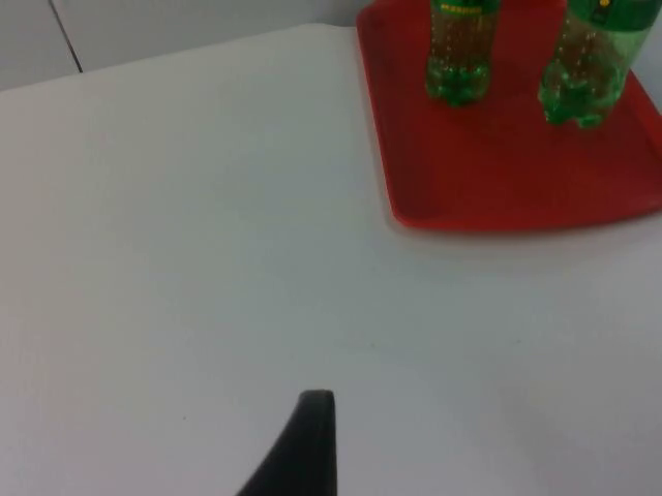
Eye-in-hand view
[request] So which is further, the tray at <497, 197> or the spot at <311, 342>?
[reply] The tray at <497, 197>
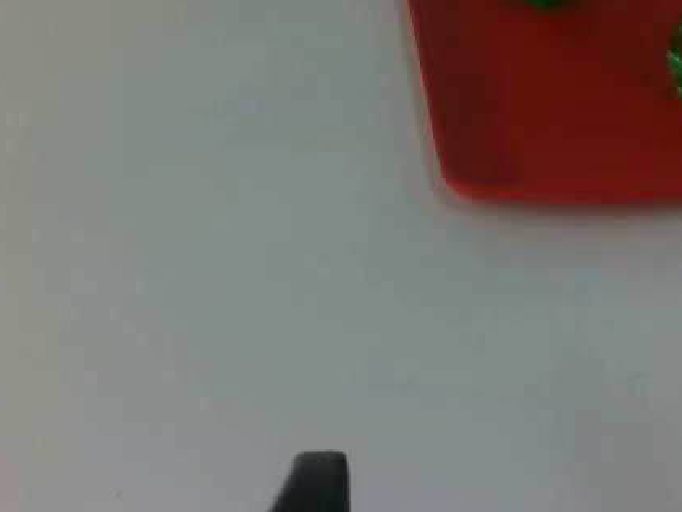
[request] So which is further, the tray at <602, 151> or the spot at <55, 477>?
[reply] The tray at <602, 151>
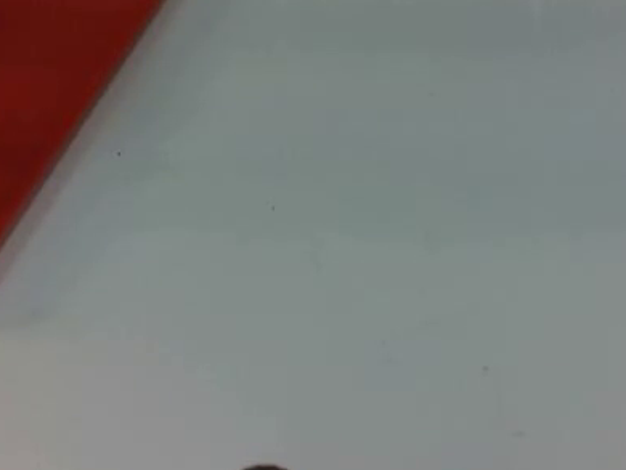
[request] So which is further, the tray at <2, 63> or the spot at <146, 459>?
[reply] The tray at <2, 63>
